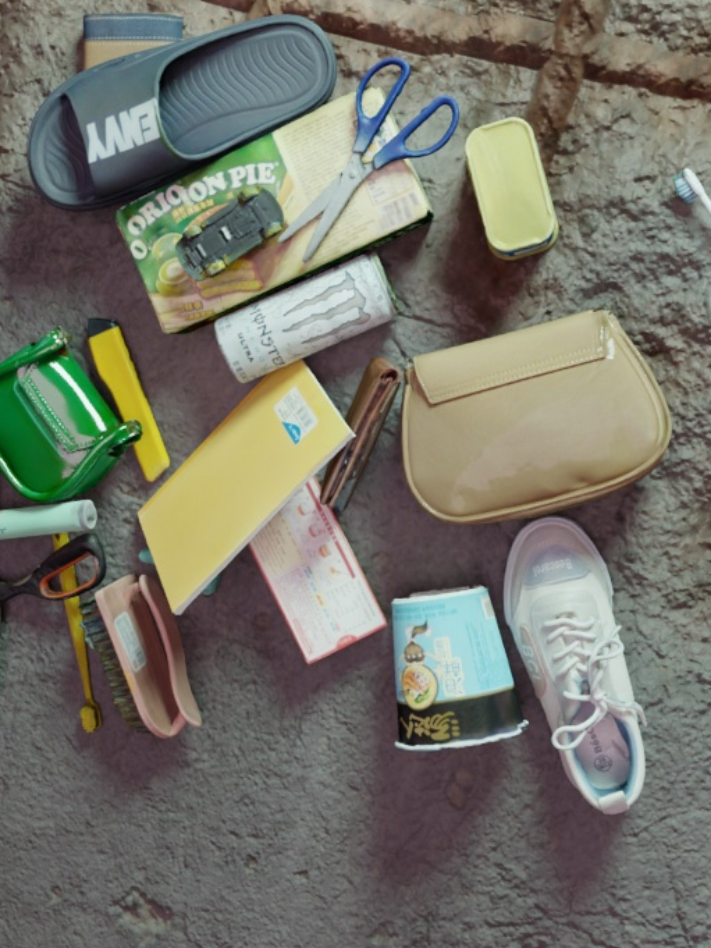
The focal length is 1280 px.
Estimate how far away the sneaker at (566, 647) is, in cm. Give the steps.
Edge pixels: (539, 518), (612, 814)
Physical size across the line of sight ≈ 24.3 cm
Size in the image = sqrt((612 - 539)^2 + (814 - 518)^2) = 305 px
Depth = focal length * physical size / size in the image = 1280 * 24.3 / 305 = 102.0 cm
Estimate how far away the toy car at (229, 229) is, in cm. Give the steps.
Edge pixels: (182, 266), (278, 202)
Physical size across the line of sight ≈ 9.1 cm
Size in the image = sqrt((278 - 182)^2 + (266 - 202)^2) = 115 px
Depth = focal length * physical size / size in the image = 1280 * 9.1 / 115 = 101.3 cm
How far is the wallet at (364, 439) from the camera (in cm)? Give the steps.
Edge pixels: (390, 361), (328, 505)
Physical size across the line of sight ≈ 12.7 cm
Size in the image = sqrt((390 - 328)^2 + (505 - 361)^2) = 157 px
Depth = focal length * physical size / size in the image = 1280 * 12.7 / 157 = 103.5 cm
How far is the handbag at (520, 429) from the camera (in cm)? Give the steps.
Edge pixels: (402, 462), (663, 393)
Physical size across the line of sight ≈ 21.2 cm
Size in the image = sqrt((663 - 402)^2 + (462 - 393)^2) = 270 px
Depth = focal length * physical size / size in the image = 1280 * 21.2 / 270 = 100.5 cm
